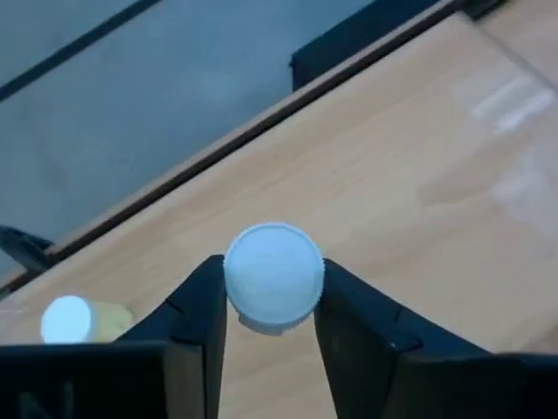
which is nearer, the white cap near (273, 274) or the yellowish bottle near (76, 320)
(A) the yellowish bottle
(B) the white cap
B
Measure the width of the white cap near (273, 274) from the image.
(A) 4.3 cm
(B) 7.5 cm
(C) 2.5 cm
C
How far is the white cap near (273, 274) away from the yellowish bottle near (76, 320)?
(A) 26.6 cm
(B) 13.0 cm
B
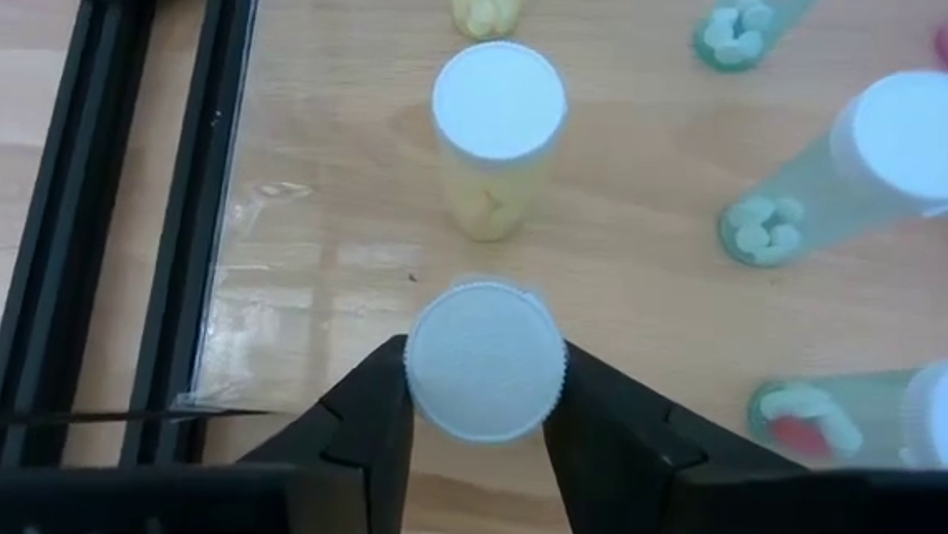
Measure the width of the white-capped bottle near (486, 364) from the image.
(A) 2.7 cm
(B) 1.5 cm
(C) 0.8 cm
A
